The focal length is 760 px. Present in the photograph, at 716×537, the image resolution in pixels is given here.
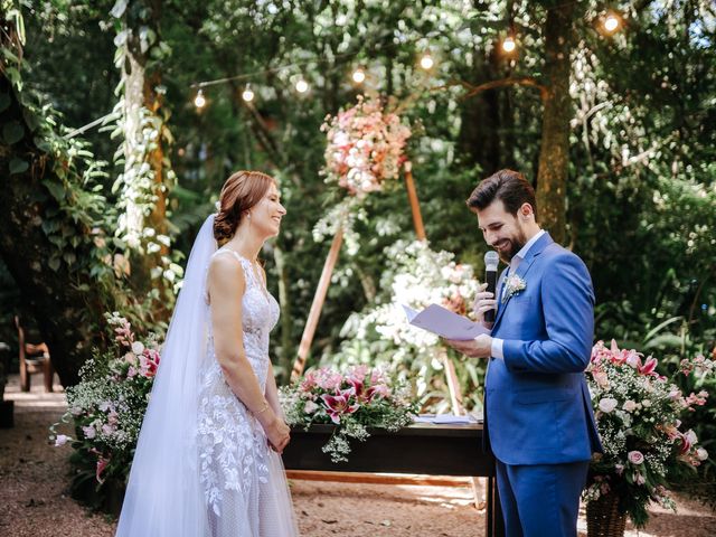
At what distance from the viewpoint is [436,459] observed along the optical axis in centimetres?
406

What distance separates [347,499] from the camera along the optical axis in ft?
18.4

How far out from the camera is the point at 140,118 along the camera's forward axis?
18.8 feet

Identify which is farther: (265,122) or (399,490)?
(265,122)

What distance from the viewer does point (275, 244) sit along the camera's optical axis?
9.46m

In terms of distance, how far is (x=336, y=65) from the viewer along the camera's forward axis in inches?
356

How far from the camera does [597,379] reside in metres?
3.98

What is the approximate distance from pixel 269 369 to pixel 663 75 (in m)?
5.41

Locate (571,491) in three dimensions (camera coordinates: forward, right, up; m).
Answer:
(2.57, 0.72, -0.76)

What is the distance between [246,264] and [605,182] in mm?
5879

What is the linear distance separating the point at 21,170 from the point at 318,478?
3103mm

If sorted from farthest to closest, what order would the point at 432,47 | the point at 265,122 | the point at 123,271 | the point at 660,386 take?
the point at 265,122 → the point at 432,47 → the point at 123,271 → the point at 660,386

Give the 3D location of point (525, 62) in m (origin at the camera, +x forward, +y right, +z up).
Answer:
(7.82, 1.73, 2.13)

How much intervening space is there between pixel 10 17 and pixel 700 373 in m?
5.51

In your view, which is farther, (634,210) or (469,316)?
(634,210)

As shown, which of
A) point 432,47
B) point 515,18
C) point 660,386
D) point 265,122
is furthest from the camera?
point 265,122

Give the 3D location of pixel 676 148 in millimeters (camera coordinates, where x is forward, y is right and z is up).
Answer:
(7223, 3041, 1149)

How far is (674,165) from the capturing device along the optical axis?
8.03 meters

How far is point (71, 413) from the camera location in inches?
182

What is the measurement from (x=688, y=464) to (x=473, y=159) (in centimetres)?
508

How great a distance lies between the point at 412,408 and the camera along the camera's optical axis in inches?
165

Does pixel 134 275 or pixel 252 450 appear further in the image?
pixel 134 275

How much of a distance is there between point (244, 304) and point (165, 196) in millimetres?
3435
